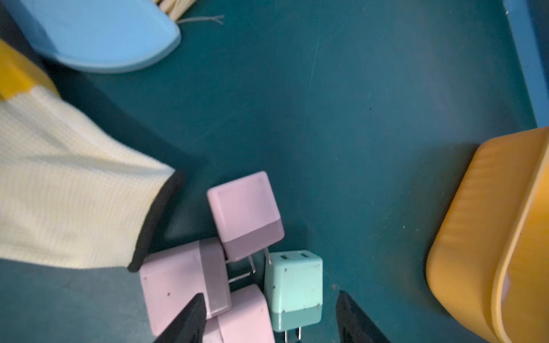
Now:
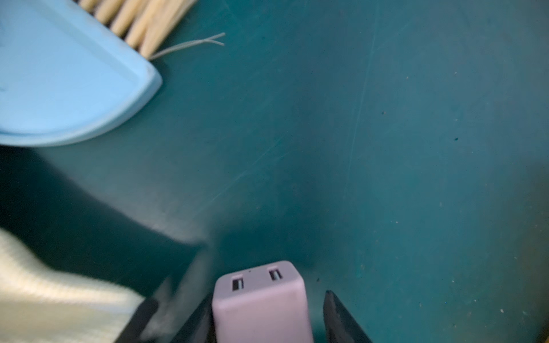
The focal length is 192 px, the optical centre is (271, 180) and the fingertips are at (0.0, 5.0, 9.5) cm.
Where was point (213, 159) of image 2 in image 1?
[213, 99]
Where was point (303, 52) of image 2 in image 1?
[274, 38]
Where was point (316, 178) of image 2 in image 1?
[283, 122]
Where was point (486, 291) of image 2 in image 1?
[393, 212]
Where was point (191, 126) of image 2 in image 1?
[199, 75]
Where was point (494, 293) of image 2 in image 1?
[398, 215]
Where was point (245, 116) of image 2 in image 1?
[236, 73]
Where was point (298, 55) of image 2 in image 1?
[271, 39]
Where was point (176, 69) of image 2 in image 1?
[189, 35]
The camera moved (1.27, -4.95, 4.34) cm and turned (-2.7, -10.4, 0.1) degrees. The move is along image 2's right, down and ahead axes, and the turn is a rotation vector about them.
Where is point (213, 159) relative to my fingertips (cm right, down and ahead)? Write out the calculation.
Same point in image 1: (213, 99)
Lens distortion: small, but non-square pixels can throw off triangulation
Estimated depth ≈ 9.3 cm
Right of the camera = (x − centre x) × depth ÷ focal length = (213 − 271) × 9.3 ÷ 192 = -2.8 cm
Down from the camera = (y − centre y) × depth ÷ focal length = (159 − 180) × 9.3 ÷ 192 = -1.0 cm
Offset = (right, down, depth) − fingertips = (-2.8, -1.0, 9.3) − (0.0, 5.0, 9.5) = (-2.8, -6.0, -0.2) cm
Would the fingertips close on that exact spot? no
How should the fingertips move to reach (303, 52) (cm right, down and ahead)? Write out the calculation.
Same point in image 1: (274, 38)
Lens distortion: small, but non-square pixels can throw off triangulation
Estimated depth ≈ 9.7 cm
Right of the camera ≈ 1.6 cm
Down from the camera ≈ -6.1 cm
Offset = (right, down, depth) − fingertips = (1.6, -6.1, 9.7) − (0.0, 5.0, 9.5) = (1.6, -11.1, 0.2) cm
Would the fingertips close on that exact spot? no
